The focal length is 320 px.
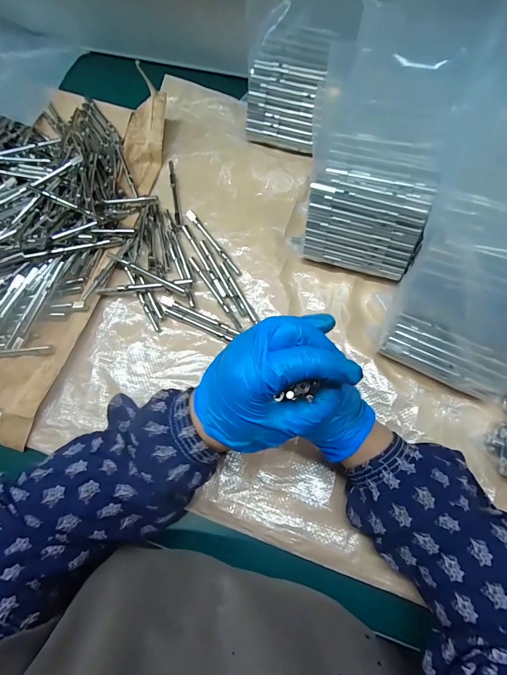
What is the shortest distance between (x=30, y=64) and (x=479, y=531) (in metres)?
0.845

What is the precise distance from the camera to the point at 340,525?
0.963 ft

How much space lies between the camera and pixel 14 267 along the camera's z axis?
0.395m

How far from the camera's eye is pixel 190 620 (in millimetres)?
208

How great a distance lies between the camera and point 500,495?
0.297 metres

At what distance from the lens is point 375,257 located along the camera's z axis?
348 mm

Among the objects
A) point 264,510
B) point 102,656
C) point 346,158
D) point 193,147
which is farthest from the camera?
point 193,147

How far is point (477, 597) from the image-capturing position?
22.0cm

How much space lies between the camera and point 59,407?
345 millimetres

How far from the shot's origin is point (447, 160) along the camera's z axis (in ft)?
1.050

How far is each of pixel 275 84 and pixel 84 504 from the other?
0.489m

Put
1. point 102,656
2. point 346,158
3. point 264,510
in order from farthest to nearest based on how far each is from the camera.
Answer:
point 346,158 > point 264,510 > point 102,656

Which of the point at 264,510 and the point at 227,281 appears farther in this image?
the point at 227,281

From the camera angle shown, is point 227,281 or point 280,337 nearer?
point 280,337

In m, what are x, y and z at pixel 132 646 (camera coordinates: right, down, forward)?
(-0.071, 0.182, 0.188)

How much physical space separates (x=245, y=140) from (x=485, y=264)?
0.351 metres

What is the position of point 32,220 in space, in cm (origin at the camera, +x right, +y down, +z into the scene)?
(-28.1, -14.9, 40.6)

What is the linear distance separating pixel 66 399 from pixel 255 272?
0.837ft

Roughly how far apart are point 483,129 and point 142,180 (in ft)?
1.304

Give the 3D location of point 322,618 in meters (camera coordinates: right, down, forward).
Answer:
(0.046, 0.188, 0.213)

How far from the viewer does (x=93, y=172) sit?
0.426 m

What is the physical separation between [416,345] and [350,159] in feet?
0.670

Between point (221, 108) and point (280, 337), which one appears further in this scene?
point (221, 108)
